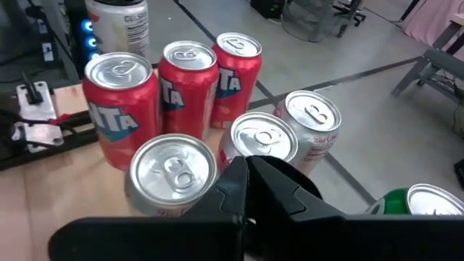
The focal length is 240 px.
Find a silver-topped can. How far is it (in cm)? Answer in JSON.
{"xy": [258, 135], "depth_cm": 18.3}
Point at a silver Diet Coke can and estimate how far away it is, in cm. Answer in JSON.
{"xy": [307, 109], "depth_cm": 21.5}
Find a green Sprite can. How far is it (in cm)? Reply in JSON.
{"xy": [424, 199], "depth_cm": 17.1}
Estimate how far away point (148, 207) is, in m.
0.139
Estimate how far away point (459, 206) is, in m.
0.173
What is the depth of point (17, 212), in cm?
35.1
